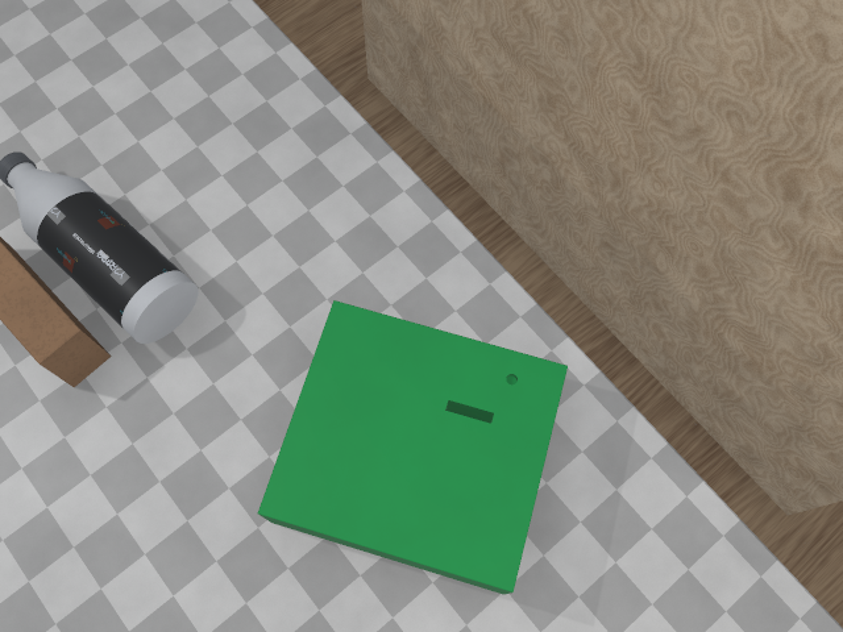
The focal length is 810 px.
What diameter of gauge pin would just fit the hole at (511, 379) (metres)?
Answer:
0.009 meters
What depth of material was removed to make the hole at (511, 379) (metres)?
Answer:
0.005 meters
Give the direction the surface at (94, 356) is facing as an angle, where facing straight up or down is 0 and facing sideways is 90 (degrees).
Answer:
90°
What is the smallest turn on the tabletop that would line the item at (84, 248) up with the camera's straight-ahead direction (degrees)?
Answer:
49°
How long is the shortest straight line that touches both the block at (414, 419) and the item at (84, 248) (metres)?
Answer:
0.120 meters
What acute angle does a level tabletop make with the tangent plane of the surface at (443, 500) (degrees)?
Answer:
0°
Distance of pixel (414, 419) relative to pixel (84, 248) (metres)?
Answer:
0.300 meters
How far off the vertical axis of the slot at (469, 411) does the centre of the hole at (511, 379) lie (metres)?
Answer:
0.041 meters
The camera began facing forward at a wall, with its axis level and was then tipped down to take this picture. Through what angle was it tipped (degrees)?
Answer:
70°
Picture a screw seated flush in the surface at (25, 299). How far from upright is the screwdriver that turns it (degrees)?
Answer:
0°
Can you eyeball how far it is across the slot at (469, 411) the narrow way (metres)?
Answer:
0.008 meters
